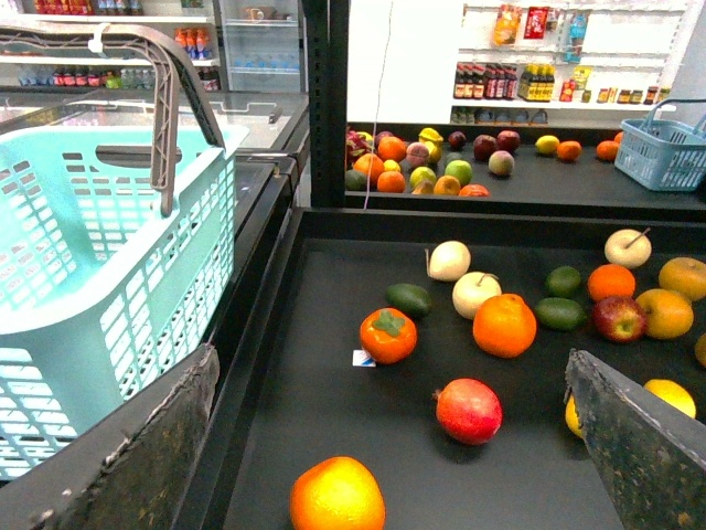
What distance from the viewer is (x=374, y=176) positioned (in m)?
1.297

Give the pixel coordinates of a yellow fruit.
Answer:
(669, 395)

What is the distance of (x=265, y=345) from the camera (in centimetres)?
65.3

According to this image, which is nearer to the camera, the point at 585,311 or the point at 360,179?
the point at 585,311

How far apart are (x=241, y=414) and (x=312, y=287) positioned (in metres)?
0.365

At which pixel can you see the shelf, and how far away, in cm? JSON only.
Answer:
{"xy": [310, 331], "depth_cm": 75.3}

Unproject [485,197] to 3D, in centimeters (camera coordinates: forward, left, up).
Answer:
(110.6, -33.6, 18.2)

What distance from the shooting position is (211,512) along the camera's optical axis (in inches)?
17.10

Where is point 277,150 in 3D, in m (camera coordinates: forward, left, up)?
(1.095, 0.187, 0.295)

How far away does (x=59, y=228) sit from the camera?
573 mm

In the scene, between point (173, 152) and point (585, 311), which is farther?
point (585, 311)

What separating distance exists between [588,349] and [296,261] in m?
0.561

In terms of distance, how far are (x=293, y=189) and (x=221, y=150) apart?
0.589m

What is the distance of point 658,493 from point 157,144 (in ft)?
1.080

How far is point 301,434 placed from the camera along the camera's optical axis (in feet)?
1.889

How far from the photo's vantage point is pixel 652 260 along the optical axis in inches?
39.00

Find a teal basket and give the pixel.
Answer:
(88, 277)

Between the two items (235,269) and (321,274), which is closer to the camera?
(235,269)

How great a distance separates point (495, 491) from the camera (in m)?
0.513

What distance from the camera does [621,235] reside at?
3.066ft
